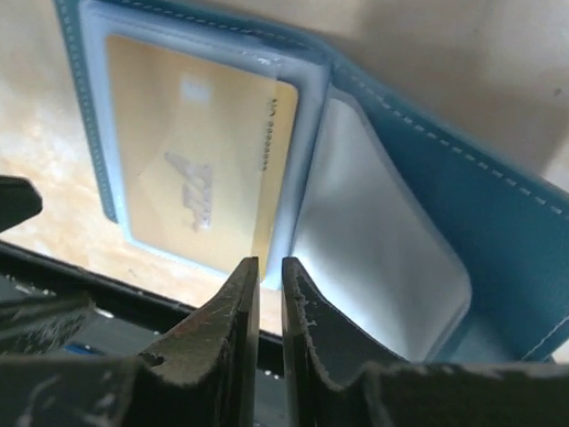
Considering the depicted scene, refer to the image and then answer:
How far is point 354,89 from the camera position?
0.12 meters

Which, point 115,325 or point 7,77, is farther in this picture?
point 115,325

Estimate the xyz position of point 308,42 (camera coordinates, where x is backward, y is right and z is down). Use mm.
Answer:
(-117, 6, -43)

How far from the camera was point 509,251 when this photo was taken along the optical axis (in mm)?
111

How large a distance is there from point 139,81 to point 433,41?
7.6 centimetres

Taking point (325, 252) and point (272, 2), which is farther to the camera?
point (325, 252)

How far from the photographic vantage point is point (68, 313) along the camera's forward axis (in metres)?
0.12

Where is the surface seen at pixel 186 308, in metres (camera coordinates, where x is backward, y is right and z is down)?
(-0.259, -0.053, 0.051)

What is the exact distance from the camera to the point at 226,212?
153 mm

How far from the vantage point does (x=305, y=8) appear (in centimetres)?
11.3

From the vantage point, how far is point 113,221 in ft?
0.68

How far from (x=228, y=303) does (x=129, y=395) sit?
0.07 m

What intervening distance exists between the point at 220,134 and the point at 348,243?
0.150 ft

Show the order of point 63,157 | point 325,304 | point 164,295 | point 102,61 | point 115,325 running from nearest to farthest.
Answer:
point 325,304
point 102,61
point 63,157
point 164,295
point 115,325

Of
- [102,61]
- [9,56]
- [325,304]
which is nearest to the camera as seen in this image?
[325,304]

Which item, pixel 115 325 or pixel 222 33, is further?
pixel 115 325

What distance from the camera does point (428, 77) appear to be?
11.4cm

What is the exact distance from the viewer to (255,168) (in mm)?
135

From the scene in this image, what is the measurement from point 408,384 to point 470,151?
0.276 feet

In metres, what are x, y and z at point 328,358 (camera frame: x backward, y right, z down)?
(-0.074, 0.007, 0.022)

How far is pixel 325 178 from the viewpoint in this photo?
0.13 m

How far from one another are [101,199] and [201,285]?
0.195 feet

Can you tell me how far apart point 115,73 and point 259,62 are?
0.04 metres
